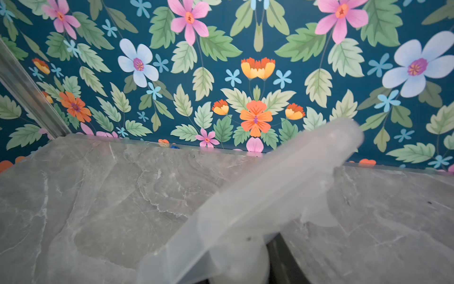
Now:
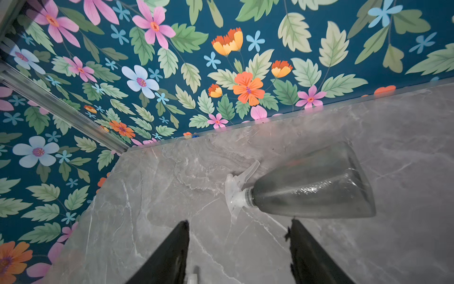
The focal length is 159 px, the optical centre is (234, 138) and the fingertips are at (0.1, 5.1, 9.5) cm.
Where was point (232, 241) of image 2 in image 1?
out of view
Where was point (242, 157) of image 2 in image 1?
[234, 187]
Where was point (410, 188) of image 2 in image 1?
[407, 261]
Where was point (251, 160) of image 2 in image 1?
[244, 194]
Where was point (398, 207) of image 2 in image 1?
[400, 281]
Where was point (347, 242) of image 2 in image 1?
out of view
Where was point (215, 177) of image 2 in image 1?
[196, 203]
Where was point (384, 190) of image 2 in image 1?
[385, 260]
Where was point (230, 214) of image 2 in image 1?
[211, 261]
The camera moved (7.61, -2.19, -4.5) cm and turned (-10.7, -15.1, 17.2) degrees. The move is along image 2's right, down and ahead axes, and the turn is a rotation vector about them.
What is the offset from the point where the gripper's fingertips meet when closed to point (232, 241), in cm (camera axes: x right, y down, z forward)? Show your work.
In image 1: out of view, so can't triangulate
Estimated depth ≈ 25.9 cm
Right of the camera ≈ -0.2 cm
Down from the camera ≈ 15.7 cm
From the fingertips = (right, down, depth) - fingertips = (-0.2, 15.7, 25.9) - (0.1, 5.1, 9.5) = (-0.3, 10.6, 16.4) cm
Between the fingers? no
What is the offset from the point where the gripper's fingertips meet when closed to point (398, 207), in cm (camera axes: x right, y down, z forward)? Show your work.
In image 1: (400, 281)
Lens distortion: small
With the camera's turn undone = (400, 281) rotated by (10.7, 15.1, -17.2) degrees = (534, 208)
Parallax in x = 534 - 398 = 136 px
Pixels from centre = 534 - 234 = 300 px
Depth = (focal length * move right - pixels from centre * move ahead) / parallax = (159 * 7.61 - 300 * (-4.5)) / 136 = (1209.99 - (-1350)) / 136 = 2559.99 / 136 = 18.8 cm
Right of the camera ≈ 19.4 cm
Down from the camera ≈ 7.7 cm
From the fingertips = (right, down, depth) - fingertips = (19.4, 7.7, 18.8) - (0.1, 5.1, 9.5) = (19.3, 2.6, 9.3) cm
Between the fingers? no
